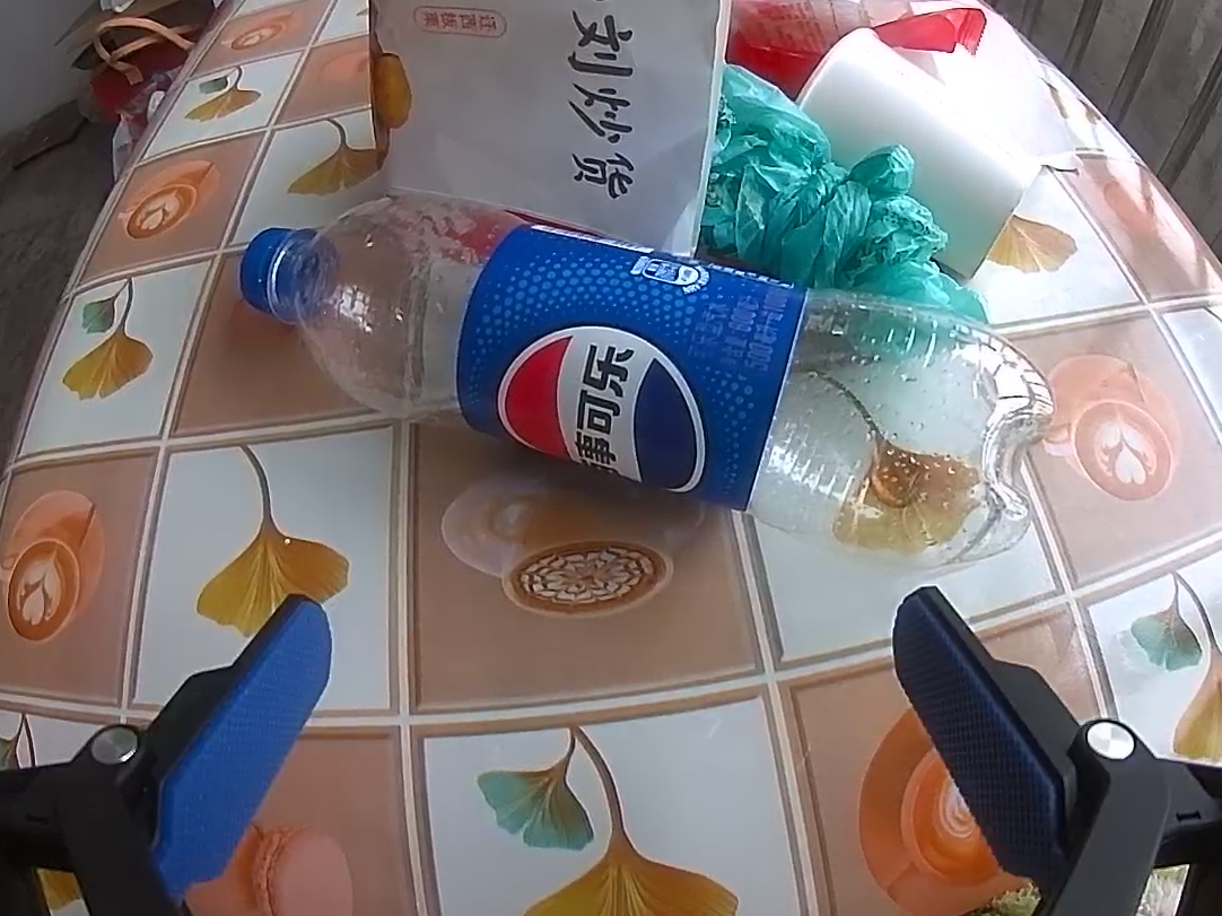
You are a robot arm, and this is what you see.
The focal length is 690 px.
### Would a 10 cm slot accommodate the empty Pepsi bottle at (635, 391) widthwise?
yes

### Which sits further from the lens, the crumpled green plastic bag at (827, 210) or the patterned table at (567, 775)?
the crumpled green plastic bag

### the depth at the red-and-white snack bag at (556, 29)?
17.4 cm

